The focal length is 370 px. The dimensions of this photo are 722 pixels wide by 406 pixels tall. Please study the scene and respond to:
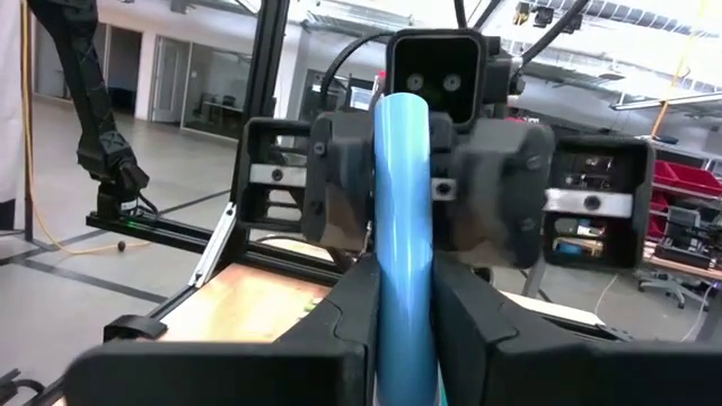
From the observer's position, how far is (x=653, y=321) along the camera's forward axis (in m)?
3.048

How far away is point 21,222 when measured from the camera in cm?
217.8

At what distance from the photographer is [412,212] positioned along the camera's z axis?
0.096m

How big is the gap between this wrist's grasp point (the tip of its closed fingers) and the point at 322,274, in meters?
0.547

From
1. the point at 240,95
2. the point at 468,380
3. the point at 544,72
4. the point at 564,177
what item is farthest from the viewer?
the point at 240,95

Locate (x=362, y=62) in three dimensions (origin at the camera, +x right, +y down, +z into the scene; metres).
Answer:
(-0.006, -1.788, 4.593)

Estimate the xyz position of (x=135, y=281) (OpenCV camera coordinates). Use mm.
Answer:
(-1254, 423, 2003)

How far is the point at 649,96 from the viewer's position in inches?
171.99

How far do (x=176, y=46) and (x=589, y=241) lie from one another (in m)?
5.902

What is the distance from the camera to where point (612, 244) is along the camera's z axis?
15.4 cm

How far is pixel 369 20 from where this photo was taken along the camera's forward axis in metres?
4.676

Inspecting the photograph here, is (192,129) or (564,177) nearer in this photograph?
(564,177)

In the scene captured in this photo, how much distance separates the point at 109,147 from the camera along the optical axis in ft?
2.067

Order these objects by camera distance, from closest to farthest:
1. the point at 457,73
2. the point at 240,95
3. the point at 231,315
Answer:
the point at 457,73, the point at 231,315, the point at 240,95

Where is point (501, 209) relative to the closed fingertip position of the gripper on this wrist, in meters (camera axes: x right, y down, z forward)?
(0.039, -0.017, 0.021)

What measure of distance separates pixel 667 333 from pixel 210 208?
13.005 ft

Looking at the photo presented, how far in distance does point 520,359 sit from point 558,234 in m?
0.126

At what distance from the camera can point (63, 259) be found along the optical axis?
204.8 cm

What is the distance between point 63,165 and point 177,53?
89.06 inches

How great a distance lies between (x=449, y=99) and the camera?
18.6 centimetres

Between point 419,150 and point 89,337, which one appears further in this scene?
point 89,337

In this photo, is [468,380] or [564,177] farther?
[564,177]

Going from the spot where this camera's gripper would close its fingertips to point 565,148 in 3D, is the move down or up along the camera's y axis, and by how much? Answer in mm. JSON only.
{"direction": "up", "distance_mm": 43}

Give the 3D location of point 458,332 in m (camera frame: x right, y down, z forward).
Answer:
(0.019, 0.026, 0.074)

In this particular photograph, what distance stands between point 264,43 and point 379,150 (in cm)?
54.4

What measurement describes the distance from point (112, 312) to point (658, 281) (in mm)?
5093

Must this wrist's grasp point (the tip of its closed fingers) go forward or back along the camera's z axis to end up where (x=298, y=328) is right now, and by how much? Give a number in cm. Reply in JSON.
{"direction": "back", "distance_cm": 4.6}
